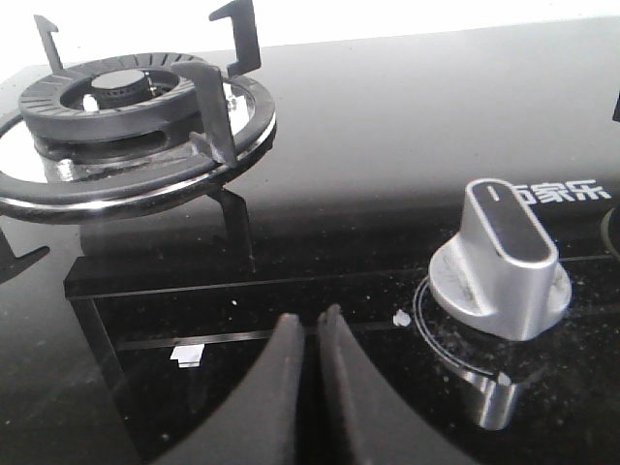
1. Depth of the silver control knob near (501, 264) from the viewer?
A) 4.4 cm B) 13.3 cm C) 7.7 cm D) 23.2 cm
B
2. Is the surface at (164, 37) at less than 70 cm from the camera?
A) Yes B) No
A
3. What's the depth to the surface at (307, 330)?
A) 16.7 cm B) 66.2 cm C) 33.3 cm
A
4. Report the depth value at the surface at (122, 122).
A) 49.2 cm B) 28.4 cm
B
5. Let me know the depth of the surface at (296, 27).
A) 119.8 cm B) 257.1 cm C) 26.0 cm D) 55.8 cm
D
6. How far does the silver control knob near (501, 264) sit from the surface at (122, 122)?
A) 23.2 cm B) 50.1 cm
A
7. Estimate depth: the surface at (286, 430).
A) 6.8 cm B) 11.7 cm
A
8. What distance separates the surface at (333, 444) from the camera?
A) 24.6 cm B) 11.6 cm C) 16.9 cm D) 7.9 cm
D
